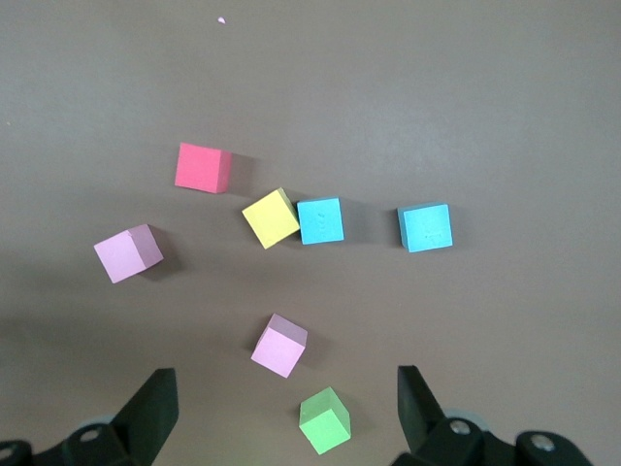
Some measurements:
the pink cube at <278, 346> depth ... 55.7cm.
the green cube at <324, 419>_width ... 8.0cm.
